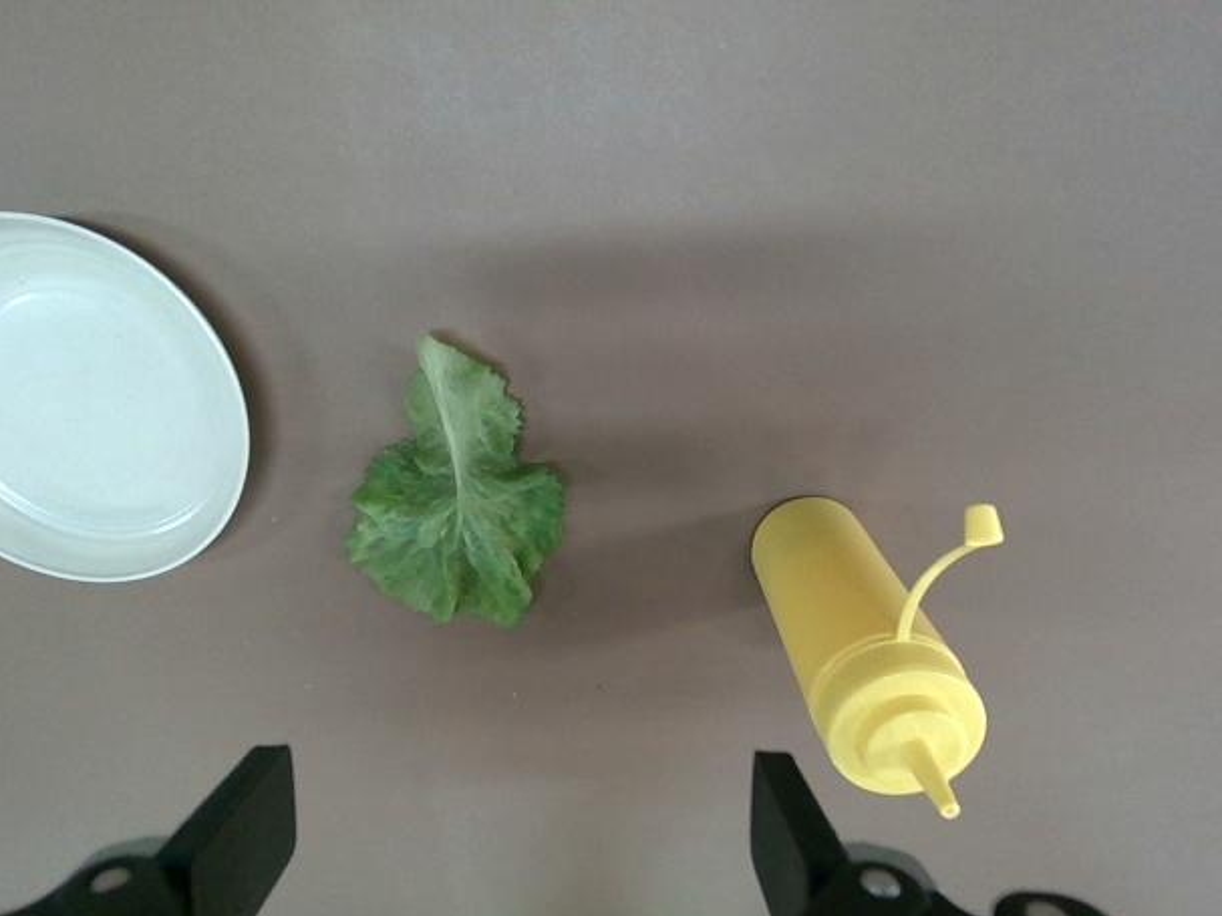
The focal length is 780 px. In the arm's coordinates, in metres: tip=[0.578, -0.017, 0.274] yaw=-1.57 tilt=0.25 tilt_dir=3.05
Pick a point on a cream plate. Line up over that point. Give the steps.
Cream plate: pixel (77, 401)
Going straight down, the gripper lands at: (568, 412)
Gap right in the picture ~ -0.268 m
Gap up in the picture ~ 0.011 m
Picture right, in the arm's axes = (cos(yaw), sin(yaw)) = (cos(-1.57), sin(-1.57)) = (0.001, -1.000)
Picture up, in the arm's axes = (-sin(yaw), cos(yaw)) = (1.000, 0.001)
Move = gap right * picture right + gap up * picture up = -0.268 * (0.001, -1.000) + 0.011 * (1.000, 0.001) = (0.011, 0.268) m
Target = tip + move = (0.578, -0.017) + (0.011, 0.268) = (0.589, 0.251) m
Length of the move = sqrt(0.011**2 + 0.268**2) = 0.268 m
Already lined up (within 0.02 m)? 0.268 >= 0.02, so no
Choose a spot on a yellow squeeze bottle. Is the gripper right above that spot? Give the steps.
Yellow squeeze bottle: pixel (864, 643)
Going straight down, the gripper lands at: (568, 412)
Gap right in the picture ~ 0.121 m
Gap up in the picture ~ -0.057 m
Picture right, in the arm's axes = (cos(yaw), sin(yaw)) = (cos(-1.57), sin(-1.57)) = (0.001, -1.000)
Picture up, in the arm's axes = (-sin(yaw), cos(yaw)) = (1.000, 0.001)
Move = gap right * picture right + gap up * picture up = 0.121 * (0.001, -1.000) + (-0.057) * (1.000, 0.001) = (-0.057, -0.121) m
Target = tip + move = (0.578, -0.017) + (-0.057, -0.121) = (0.521, -0.138) m
Length of the move = sqrt((-0.057)**2 + (-0.121)**2) = 0.134 m
Lined up (within 0.02 m)? 0.134 >= 0.02, so no
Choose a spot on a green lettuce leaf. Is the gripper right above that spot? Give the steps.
Green lettuce leaf: pixel (451, 506)
Going straight down, the gripper lands at: (568, 412)
Gap right in the picture ~ -0.065 m
Gap up in the picture ~ -0.047 m
Picture right, in the arm's axes = (cos(yaw), sin(yaw)) = (cos(-1.57), sin(-1.57)) = (0.001, -1.000)
Picture up, in the arm's axes = (-sin(yaw), cos(yaw)) = (1.000, 0.001)
Move = gap right * picture right + gap up * picture up = -0.065 * (0.001, -1.000) + (-0.047) * (1.000, 0.001) = (-0.047, 0.065) m
Target = tip + move = (0.578, -0.017) + (-0.047, 0.065) = (0.531, 0.048) m
Length of the move = sqrt((-0.047)**2 + 0.065**2) = 0.080 m
Lined up (within 0.02 m)? 0.080 >= 0.02, so no
